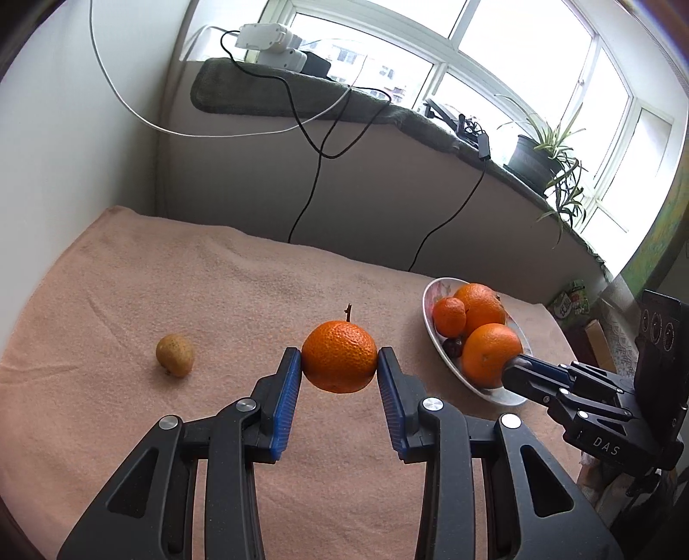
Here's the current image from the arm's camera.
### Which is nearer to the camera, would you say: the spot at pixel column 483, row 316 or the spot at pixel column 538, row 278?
The spot at pixel column 483, row 316

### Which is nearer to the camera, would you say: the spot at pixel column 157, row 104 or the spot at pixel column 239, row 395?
The spot at pixel column 239, row 395

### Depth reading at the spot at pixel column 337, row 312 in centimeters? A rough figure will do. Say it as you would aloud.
Twenty-five centimetres

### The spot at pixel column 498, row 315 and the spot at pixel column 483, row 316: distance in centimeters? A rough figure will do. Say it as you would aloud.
Two centimetres

